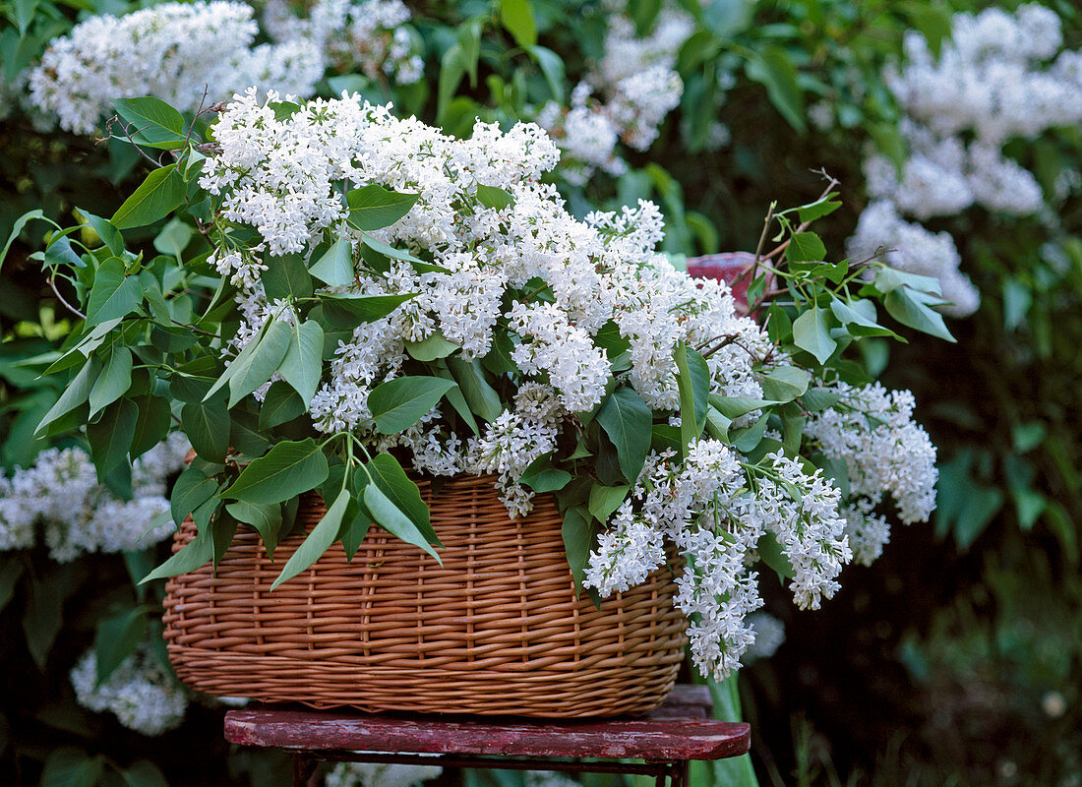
Check the length of the wicker basket at (x=429, y=624).
Roughly 0.409 m.

depth of the white lilac bouquet at (x=479, y=360)
About 0.946 m.

How long is the white lilac bouquet at (x=479, y=360)?
It's 0.715 m long.

If I'm looking through this camera, how far away is the green lilac leaf at (x=281, y=473)?
About 0.854 m.

